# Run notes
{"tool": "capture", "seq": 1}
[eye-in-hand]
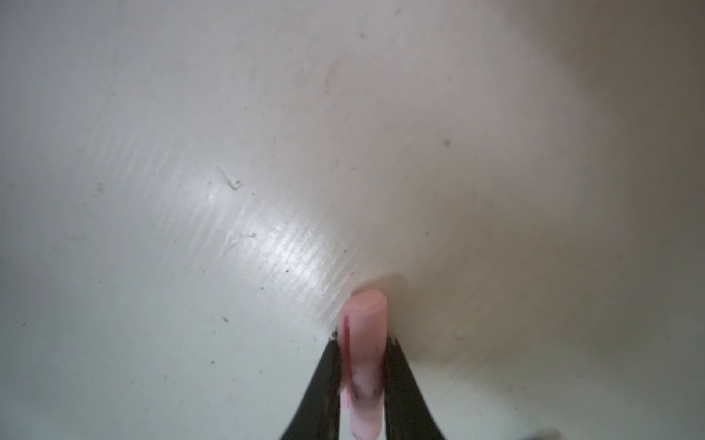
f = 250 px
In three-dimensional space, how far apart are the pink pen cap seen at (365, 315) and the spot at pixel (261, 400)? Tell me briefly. Looks like 7.1 centimeters.
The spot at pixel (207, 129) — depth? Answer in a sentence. It's 7.8 centimeters away.
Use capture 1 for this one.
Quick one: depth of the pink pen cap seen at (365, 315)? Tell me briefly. 8.2 centimeters, roughly.
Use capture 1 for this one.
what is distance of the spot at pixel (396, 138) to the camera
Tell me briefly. Depth: 7.5 centimeters.
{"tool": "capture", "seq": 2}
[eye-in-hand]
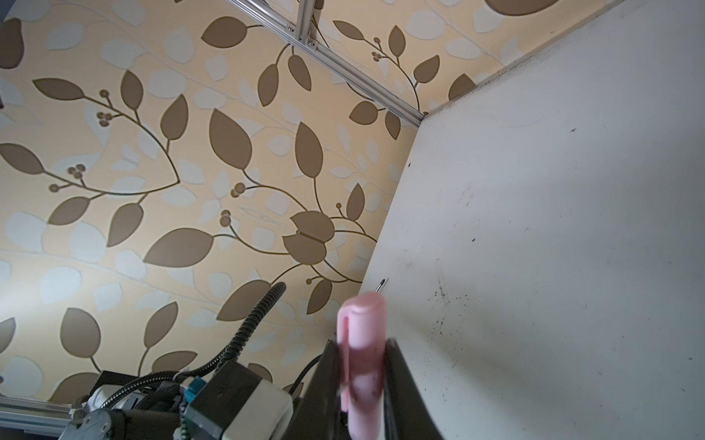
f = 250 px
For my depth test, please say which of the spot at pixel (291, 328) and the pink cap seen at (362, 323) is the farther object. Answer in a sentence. The spot at pixel (291, 328) is deeper.
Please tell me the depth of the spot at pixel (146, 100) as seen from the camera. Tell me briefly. Roughly 60.4 centimeters from the viewpoint.
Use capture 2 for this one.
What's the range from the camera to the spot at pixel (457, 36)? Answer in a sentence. It's 51.4 centimeters away.
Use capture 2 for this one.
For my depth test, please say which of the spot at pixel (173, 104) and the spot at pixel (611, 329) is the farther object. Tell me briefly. Farther: the spot at pixel (173, 104)
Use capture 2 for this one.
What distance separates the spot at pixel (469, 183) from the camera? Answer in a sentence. I'd estimate 46.4 centimeters.
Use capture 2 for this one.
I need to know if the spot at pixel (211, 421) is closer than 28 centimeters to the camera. yes
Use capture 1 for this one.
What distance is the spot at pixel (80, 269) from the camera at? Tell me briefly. 9.8 centimeters from the camera.
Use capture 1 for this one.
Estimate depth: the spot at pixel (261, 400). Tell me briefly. Approximately 11.0 centimeters.
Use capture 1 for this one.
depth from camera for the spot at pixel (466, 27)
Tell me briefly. Somewhere near 6.6 centimeters.
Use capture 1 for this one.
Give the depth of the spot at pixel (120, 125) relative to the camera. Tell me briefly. Around 8.1 centimeters.
